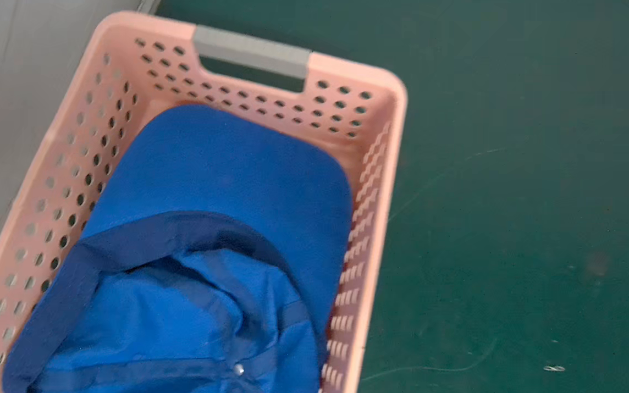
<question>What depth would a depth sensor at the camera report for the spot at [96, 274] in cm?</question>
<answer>I'd say 22.5 cm.</answer>
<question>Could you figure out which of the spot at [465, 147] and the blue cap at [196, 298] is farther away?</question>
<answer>The spot at [465, 147] is the more distant one.</answer>
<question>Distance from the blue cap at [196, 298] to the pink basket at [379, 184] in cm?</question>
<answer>I get 14.0 cm.</answer>
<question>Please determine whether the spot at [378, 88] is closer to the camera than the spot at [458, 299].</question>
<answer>yes</answer>
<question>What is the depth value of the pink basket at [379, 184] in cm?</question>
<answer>I'd say 22.8 cm.</answer>
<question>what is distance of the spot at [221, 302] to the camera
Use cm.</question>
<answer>24.8 cm.</answer>
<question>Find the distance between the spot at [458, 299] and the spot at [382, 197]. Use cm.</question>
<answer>Close to 12.2 cm.</answer>
